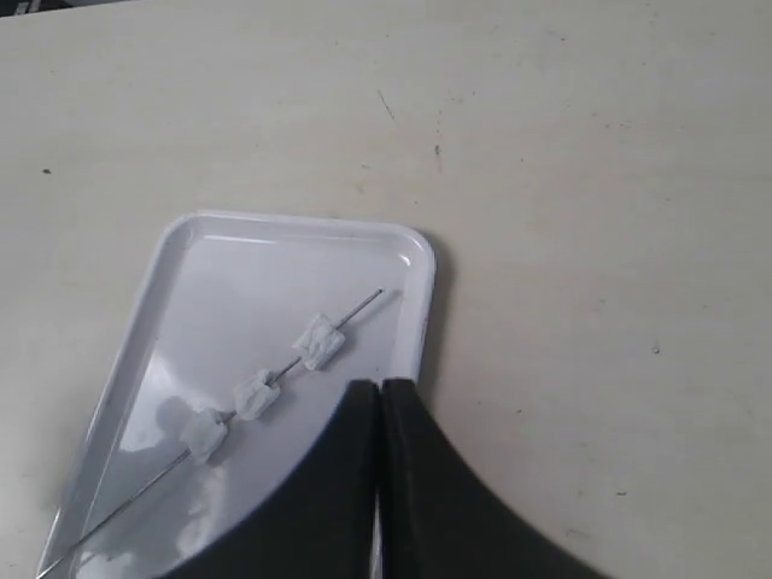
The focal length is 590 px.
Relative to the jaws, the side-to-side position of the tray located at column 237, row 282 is 0.094 metres left.
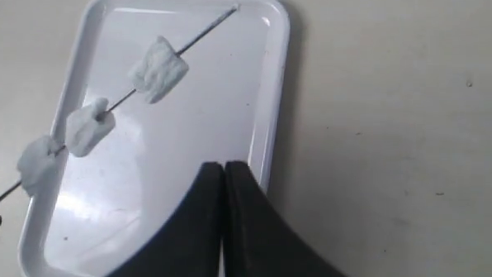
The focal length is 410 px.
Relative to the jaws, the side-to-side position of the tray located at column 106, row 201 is 0.095 metres left.
